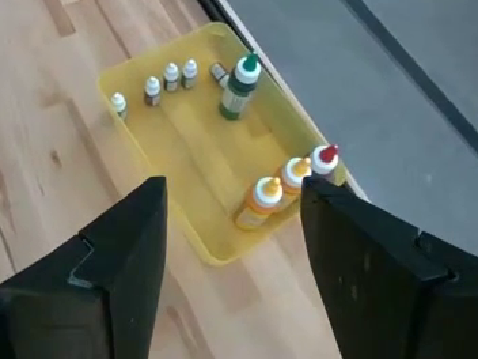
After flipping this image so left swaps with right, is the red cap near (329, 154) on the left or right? left
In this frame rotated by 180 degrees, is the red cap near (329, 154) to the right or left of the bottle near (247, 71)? left
